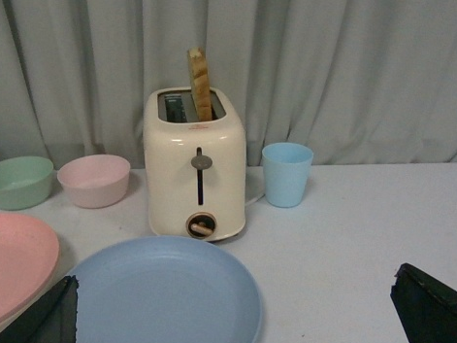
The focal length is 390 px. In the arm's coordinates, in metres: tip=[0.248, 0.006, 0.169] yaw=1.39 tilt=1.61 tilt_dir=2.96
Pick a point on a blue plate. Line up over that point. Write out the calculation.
Blue plate: at (159, 316)
Spot straight below the gripper: below the image
Offset right in the image ~ -0.048 m
Offset up in the image ~ 0.230 m
Image right, in the arm's axes = (cos(yaw), sin(yaw)) = (cos(1.39), sin(1.39)) = (0.180, 0.984)
Image up, in the arm's axes = (-sin(yaw), cos(yaw)) = (-0.984, 0.180)
Move = offset right * image right + offset up * image up = -0.048 * (0.180, 0.984) + 0.230 * (-0.984, 0.180) = (-0.235, -0.006) m
Goal = tip + move = (0.248, 0.006) + (-0.235, -0.006) = (0.013, 0.000) m
Length of the move = sqrt((-0.235)**2 + (-0.006)**2) = 0.235 m
Lined up already (within 0.02 m)? 0.235 >= 0.02, so no
